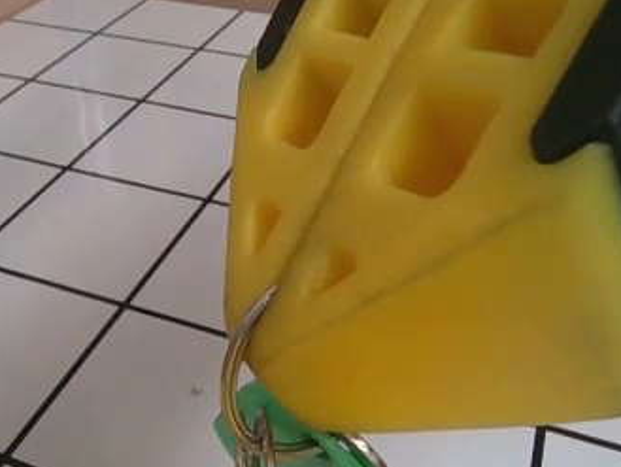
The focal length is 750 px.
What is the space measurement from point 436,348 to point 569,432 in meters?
0.275

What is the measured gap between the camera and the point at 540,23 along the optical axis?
2.72 inches

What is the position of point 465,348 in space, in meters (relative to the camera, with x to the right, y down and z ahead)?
(0.014, 0.011, 0.070)

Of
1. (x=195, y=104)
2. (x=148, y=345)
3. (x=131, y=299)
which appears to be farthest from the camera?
(x=195, y=104)

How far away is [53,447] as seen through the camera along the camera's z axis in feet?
0.978

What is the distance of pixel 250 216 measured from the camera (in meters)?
0.083

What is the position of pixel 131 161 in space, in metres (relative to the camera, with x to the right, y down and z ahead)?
(-0.116, -0.047, 0.476)

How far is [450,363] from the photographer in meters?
0.071

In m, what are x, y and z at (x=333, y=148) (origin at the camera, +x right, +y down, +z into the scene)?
(0.002, -0.009, 0.077)

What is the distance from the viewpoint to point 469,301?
0.215 ft

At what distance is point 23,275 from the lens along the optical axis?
38.2 centimetres

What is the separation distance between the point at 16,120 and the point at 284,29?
47.5 centimetres

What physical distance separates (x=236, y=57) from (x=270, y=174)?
0.548 m

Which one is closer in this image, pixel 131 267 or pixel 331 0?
pixel 331 0

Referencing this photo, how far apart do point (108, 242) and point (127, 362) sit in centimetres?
9.3

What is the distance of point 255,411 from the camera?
0.308 feet

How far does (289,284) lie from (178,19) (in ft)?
2.103

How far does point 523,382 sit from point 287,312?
0.076ft

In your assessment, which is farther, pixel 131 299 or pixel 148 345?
pixel 131 299

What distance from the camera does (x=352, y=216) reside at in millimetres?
72

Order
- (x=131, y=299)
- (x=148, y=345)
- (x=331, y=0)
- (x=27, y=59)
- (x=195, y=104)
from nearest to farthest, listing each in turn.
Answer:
(x=331, y=0) < (x=148, y=345) < (x=131, y=299) < (x=195, y=104) < (x=27, y=59)

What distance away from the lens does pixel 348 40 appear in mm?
82

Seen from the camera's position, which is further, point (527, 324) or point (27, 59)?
point (27, 59)
